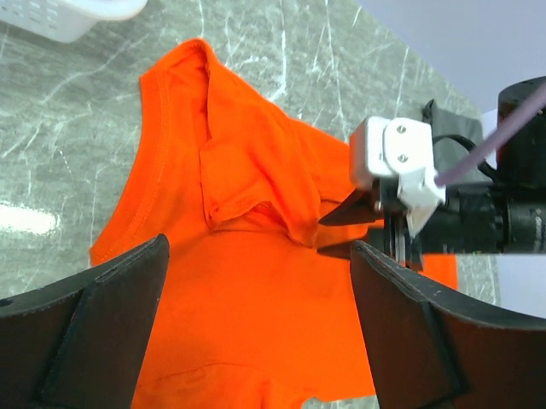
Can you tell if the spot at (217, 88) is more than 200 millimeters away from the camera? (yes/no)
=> Yes.
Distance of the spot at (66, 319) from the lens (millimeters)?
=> Roughly 77 millimeters.
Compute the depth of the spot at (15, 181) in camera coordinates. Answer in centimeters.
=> Roughly 25.6 centimeters.
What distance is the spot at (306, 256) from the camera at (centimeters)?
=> Roughly 41.1 centimeters.
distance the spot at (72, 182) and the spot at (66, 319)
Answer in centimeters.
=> Roughly 24.0 centimeters.
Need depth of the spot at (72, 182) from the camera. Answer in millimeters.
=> Roughly 280 millimeters.
